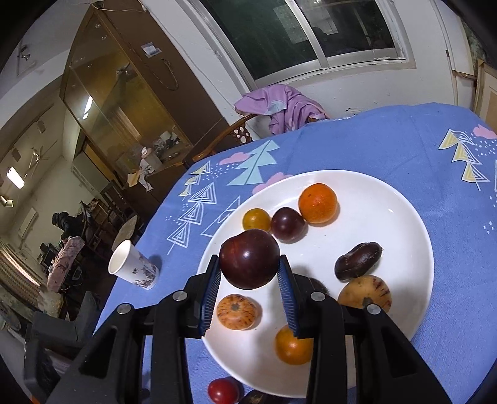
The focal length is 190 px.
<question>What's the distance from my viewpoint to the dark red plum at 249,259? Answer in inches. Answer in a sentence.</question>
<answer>The depth of the dark red plum at 249,259 is 4.4 in.</answer>
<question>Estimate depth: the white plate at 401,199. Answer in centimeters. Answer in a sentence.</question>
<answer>Relative to the camera, the white plate at 401,199 sits at a depth of 15.3 cm.</answer>
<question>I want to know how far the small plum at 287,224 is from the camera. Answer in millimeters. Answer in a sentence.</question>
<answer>The estimated depth of the small plum at 287,224 from the camera is 209 mm.</answer>
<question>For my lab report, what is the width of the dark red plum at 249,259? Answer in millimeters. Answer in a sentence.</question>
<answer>Measured across, the dark red plum at 249,259 comes to 40 mm.</answer>
